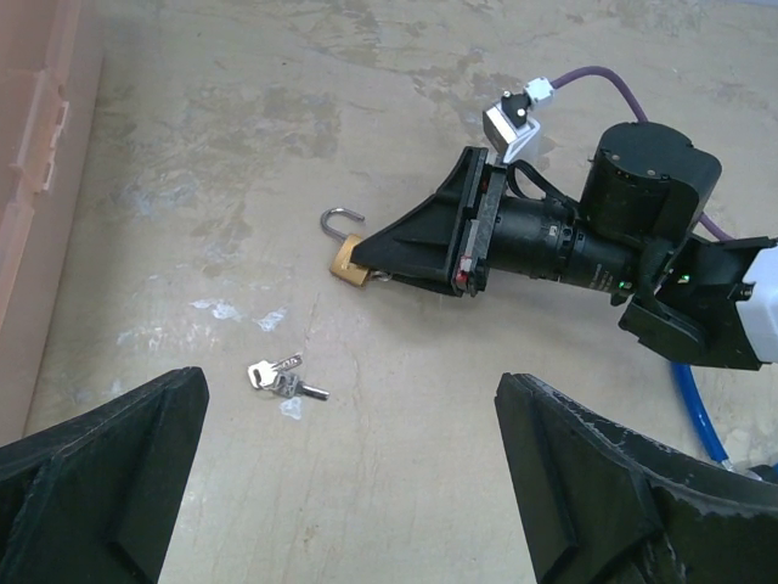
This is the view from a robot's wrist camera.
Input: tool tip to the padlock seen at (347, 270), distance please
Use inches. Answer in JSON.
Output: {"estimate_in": 11}
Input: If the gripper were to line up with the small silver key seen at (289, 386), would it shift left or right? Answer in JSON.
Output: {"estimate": "left"}
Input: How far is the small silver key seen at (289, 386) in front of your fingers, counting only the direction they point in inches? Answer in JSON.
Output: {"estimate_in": 5}
